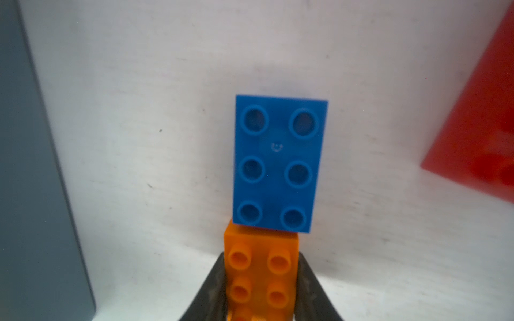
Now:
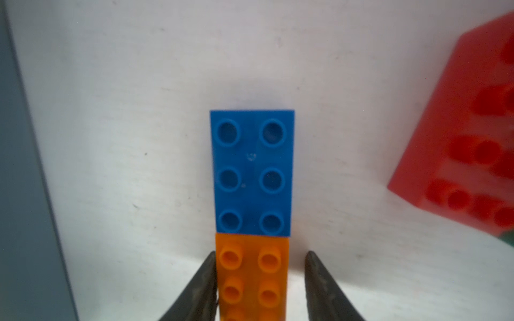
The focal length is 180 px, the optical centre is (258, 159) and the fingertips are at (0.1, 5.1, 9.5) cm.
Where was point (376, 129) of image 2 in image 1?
[412, 102]
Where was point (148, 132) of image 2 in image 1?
[163, 106]
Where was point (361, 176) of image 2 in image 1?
[391, 155]
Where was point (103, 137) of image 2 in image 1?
[116, 112]
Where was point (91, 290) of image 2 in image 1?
[106, 270]
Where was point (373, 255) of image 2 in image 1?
[400, 239]
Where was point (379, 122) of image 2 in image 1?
[415, 94]
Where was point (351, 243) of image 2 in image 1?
[376, 225]
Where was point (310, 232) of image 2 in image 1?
[333, 214]
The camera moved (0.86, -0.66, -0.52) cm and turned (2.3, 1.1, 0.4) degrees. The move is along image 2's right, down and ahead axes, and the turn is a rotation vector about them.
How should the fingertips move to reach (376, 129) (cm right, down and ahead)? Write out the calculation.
Same point in image 1: (412, 102)
Lens distortion: small
Without the rotation = (412, 102) rotated by (-2.3, -1.1, -0.4) degrees = (404, 110)
Shift in x = 404 - 376 = 28 px
Pixels from centre = 404 - 258 = 146 px
Depth = (focal length * move right - pixels from centre * move ahead) / shift = (180 * 0.86 - 146 * (-0.52)) / 28 = (154.8 - (-75.92)) / 28 = 230.72 / 28 = 8.2 cm
Right of the camera = (x - centre x) * depth / focal length = (376 - 258) * 8.2 / 180 = 5.4 cm
Down from the camera = (y - centre y) * depth / focal length = (129 - 159) * 8.2 / 180 = -1.4 cm
Offset = (right, down, depth) - fingertips = (5.4, -1.4, 8.2) - (0.1, 5.1, 9.5) = (5.3, -6.5, -1.3) cm
If I closed now, would that point be between the fingertips? no
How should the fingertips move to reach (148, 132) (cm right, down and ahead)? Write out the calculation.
Same point in image 1: (163, 106)
Lens distortion: small, but non-square pixels can throw off triangulation
Depth: about 8.9 cm
Right of the camera = (x - centre x) * depth / focal length = (148 - 258) * 8.9 / 180 = -5.4 cm
Down from the camera = (y - centre y) * depth / focal length = (132 - 159) * 8.9 / 180 = -1.3 cm
Offset = (right, down, depth) - fingertips = (-5.4, -1.3, 8.9) - (0.1, 5.1, 9.5) = (-5.5, -6.4, -0.6) cm
If I closed now, would that point be between the fingertips? no
